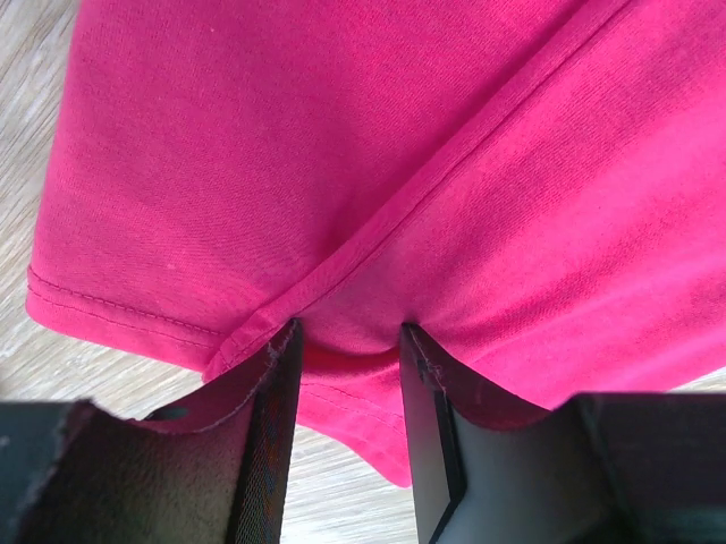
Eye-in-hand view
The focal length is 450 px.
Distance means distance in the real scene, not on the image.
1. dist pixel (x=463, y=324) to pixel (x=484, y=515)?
8.4 cm.
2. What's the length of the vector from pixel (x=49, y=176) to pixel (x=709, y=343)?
19.5 cm.
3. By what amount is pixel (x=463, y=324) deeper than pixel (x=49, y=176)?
2.6 cm.
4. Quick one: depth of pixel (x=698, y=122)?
9.6 cm.
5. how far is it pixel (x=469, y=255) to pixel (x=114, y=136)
9.6 cm.
